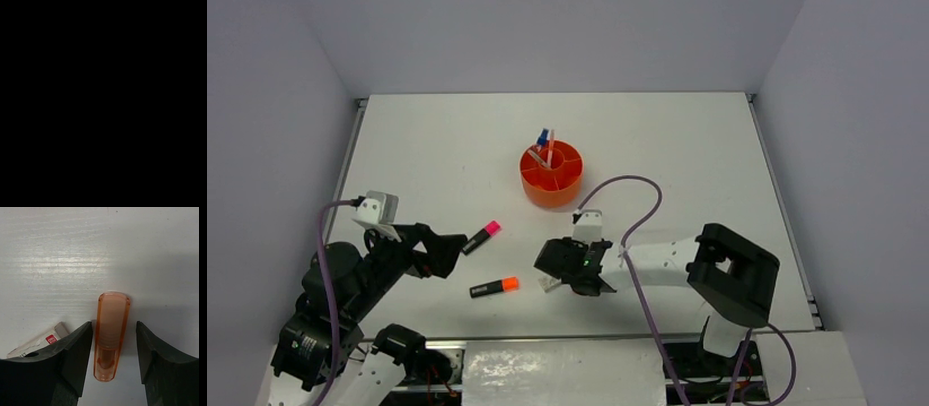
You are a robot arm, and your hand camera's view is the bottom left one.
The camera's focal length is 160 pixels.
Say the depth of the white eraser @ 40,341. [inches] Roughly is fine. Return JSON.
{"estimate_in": 5}
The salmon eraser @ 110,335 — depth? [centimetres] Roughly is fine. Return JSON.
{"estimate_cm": 14}
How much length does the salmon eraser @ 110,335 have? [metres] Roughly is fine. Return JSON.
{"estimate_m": 0.08}
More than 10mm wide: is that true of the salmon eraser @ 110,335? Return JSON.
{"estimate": true}
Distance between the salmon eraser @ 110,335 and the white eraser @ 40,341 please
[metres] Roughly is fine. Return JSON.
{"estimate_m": 0.06}
